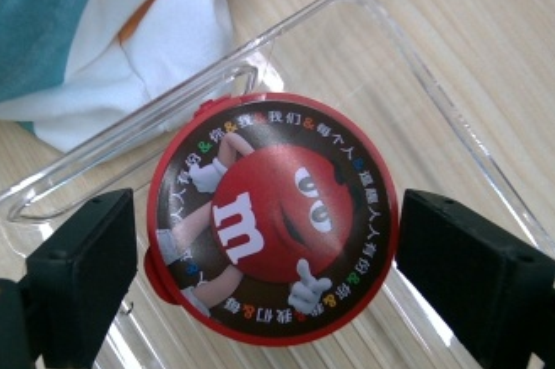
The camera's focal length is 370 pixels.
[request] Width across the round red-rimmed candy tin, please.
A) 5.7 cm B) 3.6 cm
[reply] A)
